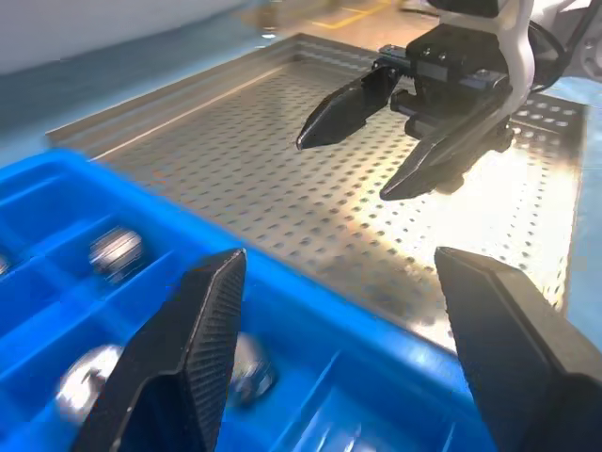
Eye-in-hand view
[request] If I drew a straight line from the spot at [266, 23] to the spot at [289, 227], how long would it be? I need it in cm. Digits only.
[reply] 57.8
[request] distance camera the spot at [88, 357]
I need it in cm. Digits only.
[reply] 17.2
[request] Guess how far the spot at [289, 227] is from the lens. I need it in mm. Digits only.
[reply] 308
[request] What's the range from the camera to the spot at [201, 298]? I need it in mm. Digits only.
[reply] 74
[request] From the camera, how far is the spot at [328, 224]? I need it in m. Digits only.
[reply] 0.313
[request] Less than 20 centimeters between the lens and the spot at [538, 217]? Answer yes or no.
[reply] no
